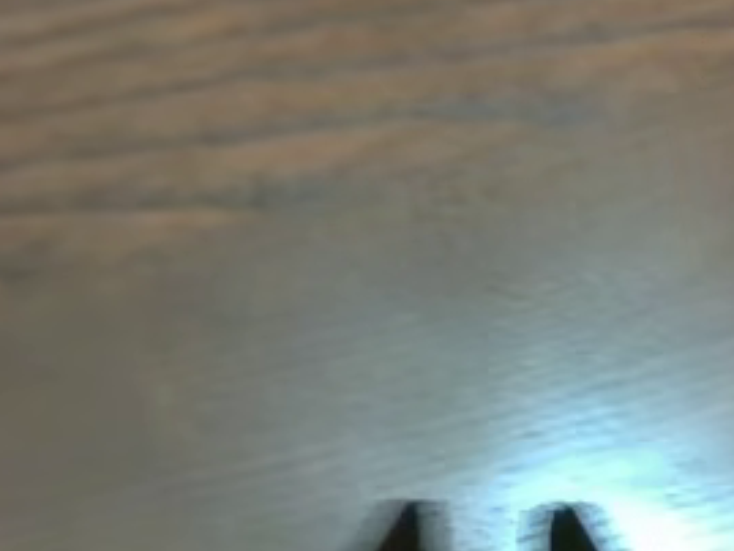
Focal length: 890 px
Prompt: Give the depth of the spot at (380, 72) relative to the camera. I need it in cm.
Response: Close to 25.2 centimeters.

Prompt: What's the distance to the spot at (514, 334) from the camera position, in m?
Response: The spot at (514, 334) sits about 0.262 meters away.

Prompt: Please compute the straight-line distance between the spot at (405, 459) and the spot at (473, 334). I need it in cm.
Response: I get 4.4 centimeters.

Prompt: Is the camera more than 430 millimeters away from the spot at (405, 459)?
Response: No

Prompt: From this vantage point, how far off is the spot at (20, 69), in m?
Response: The depth is 0.260 meters.

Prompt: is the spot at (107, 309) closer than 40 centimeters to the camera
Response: Yes

